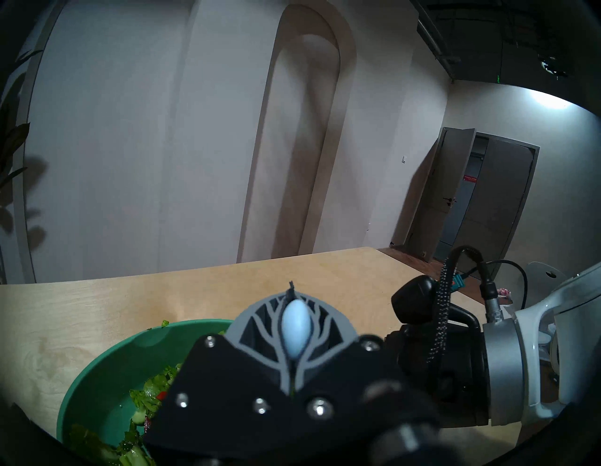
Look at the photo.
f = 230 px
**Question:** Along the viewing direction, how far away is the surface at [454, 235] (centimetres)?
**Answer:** about 360.4 centimetres

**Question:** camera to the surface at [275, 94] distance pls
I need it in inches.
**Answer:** about 63.8 inches

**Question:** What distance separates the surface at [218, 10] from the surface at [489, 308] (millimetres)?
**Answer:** about 1609 millimetres

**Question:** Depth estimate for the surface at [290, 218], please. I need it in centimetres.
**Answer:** about 214.8 centimetres

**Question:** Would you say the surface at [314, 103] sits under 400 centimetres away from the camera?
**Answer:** yes

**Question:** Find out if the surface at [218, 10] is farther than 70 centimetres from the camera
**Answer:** yes

